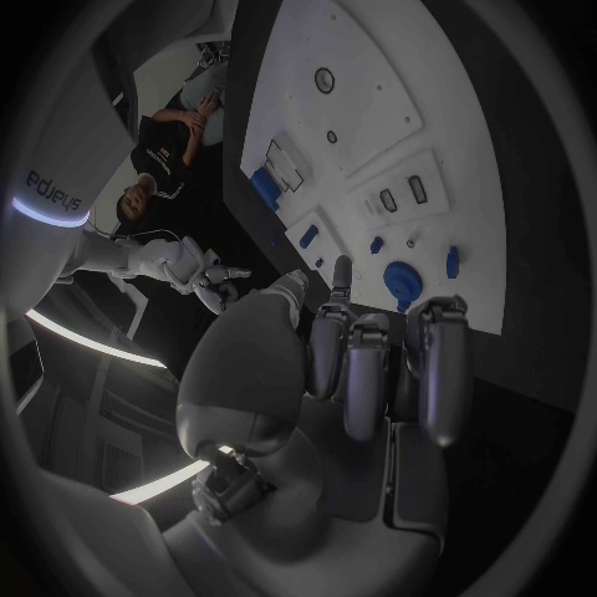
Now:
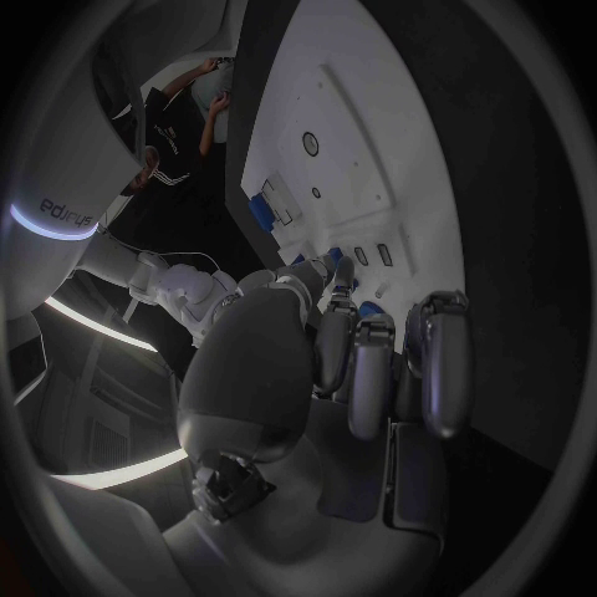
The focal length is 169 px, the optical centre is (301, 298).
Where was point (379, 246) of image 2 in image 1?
[411, 180]
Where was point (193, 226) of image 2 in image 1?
[192, 233]
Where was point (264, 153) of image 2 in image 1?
[267, 115]
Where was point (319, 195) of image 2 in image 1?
[335, 140]
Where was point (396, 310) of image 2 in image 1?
[431, 259]
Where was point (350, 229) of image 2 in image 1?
[372, 173]
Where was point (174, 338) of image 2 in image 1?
[181, 350]
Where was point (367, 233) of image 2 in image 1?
[395, 168]
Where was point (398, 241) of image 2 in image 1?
[433, 168]
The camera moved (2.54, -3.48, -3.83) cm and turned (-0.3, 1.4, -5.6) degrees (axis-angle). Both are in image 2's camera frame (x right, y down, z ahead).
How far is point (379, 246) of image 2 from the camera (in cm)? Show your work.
Match in image 1: (411, 180)
Lens distortion: too large to triangulate
Depth ≈ 16.4 cm
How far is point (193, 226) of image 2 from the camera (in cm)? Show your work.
Match in image 1: (192, 233)
Lens distortion: too large to triangulate
Depth ≈ 100.1 cm
